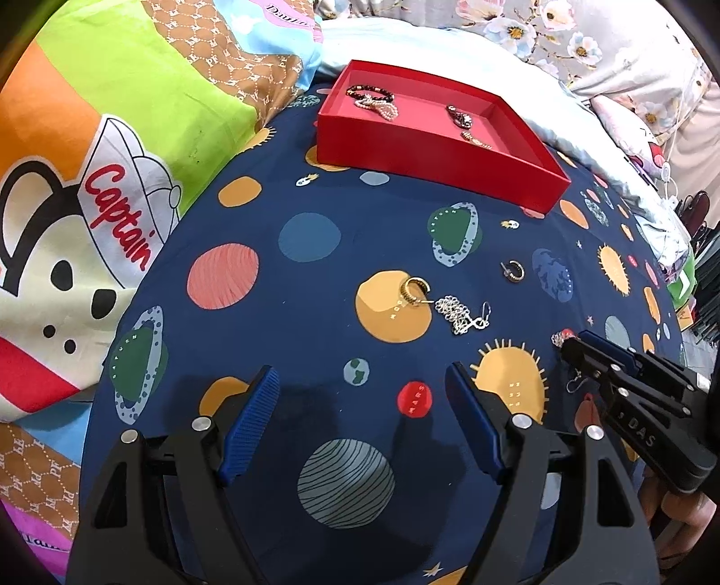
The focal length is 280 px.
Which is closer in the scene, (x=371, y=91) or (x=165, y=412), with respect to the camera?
(x=165, y=412)

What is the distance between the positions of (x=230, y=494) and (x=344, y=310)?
0.12 metres

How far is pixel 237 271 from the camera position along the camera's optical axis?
16.2 centimetres

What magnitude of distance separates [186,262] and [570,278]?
1.034ft

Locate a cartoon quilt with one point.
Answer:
(90, 157)

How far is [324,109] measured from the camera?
19.5cm

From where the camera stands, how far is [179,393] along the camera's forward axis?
0.393 feet

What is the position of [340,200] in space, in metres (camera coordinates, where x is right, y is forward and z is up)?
(-0.015, 0.203, 0.071)

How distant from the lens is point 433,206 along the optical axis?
0.21 m

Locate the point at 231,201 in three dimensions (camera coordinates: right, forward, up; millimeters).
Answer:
(-101, 192, 71)

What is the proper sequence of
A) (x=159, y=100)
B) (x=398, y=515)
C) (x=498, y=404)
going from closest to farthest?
(x=498, y=404), (x=398, y=515), (x=159, y=100)

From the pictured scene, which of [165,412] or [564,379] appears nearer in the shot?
[165,412]

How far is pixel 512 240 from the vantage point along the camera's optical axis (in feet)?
0.69

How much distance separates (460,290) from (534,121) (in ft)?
1.35

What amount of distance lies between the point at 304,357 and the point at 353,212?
11.2 centimetres

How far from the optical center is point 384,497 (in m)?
0.11

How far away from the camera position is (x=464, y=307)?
17.0 cm

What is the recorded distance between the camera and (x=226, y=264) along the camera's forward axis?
163 mm
